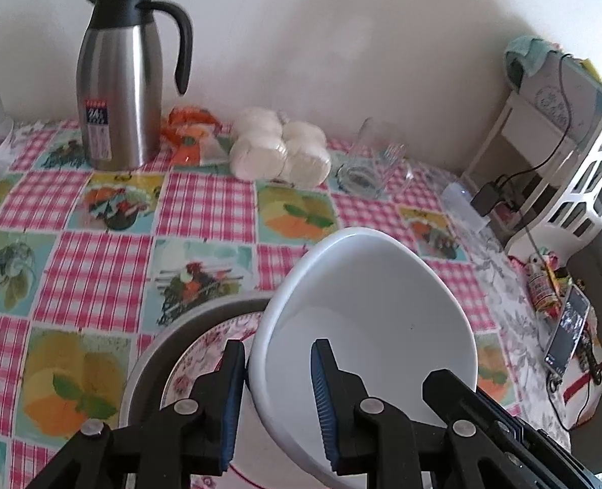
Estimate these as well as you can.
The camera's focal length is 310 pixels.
Prompt: In the actual world, pixel <510, 439> is how far from pixel <328, 271>?
[A] 0.053 metres
[B] 0.108 metres
[C] 0.026 metres
[D] 0.013 metres
Response: B

Prompt: So how far is pixel <277, 48> from pixel <77, 49>?
[A] 0.190 metres
[B] 0.377 metres
[C] 0.048 metres
[D] 0.096 metres
Response: B

Prompt: Identify whichever of pixel <77, 49> and pixel <65, 243> lies farther from the camera.
[A] pixel <77, 49>
[B] pixel <65, 243>
Response: A

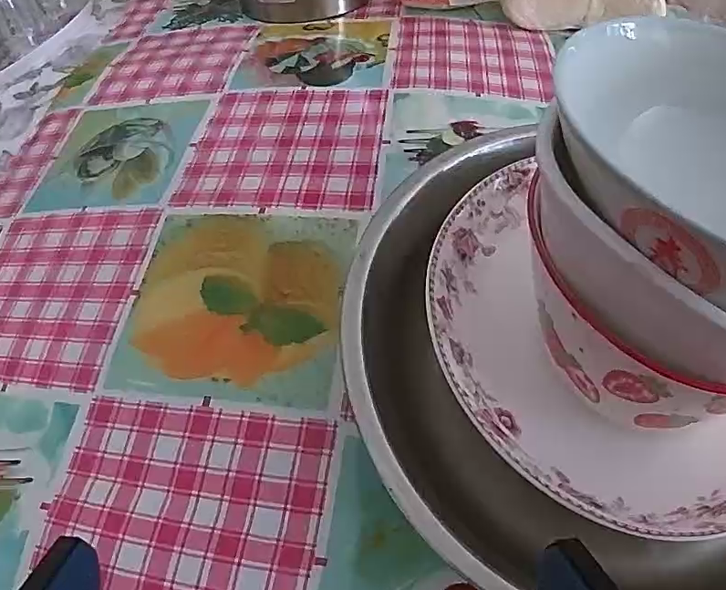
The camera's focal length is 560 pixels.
Prompt: In the actual world, pixel <381, 84> is how far from pixel <168, 127>?
[A] 0.078 metres
[B] 0.155 metres
Response: B

Prompt: So how far is pixel <143, 482> from pixel <459, 466>?
[A] 0.138 metres
[B] 0.287 metres
Response: A

Prompt: Identify whichever of pixel <660, 539> and pixel <381, 84> lies farther from the camera.
[A] pixel <381, 84>
[B] pixel <660, 539>
Response: A

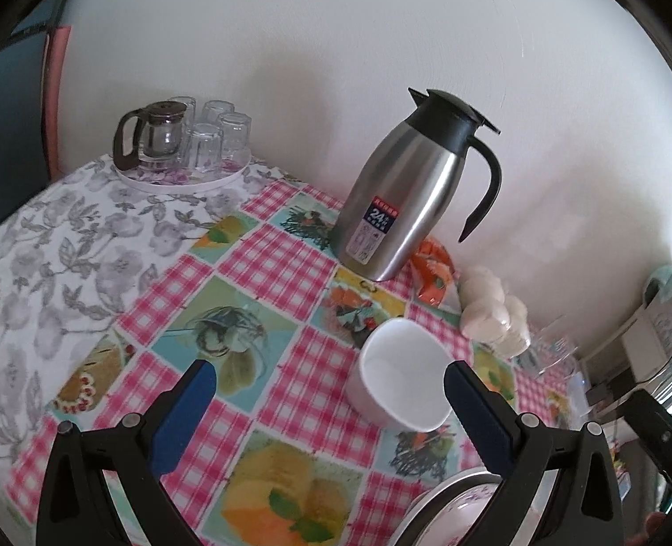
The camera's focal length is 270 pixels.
Prompt: In the actual world, pixel <360, 65> is how far from pixel <528, 294>?
[A] 0.623 metres
[B] 0.310 metres
[C] 2.513 metres
[D] 1.251 metres
Response: A

Prompt: So how far is pixel <442, 460> from pixel <448, 471> (metres)?
Response: 0.017 metres

Prompt: Identify whichever of pixel <513, 189> and pixel <528, 294> lies farther from the camera.
[A] pixel <513, 189>
[B] pixel <528, 294>
Response: B

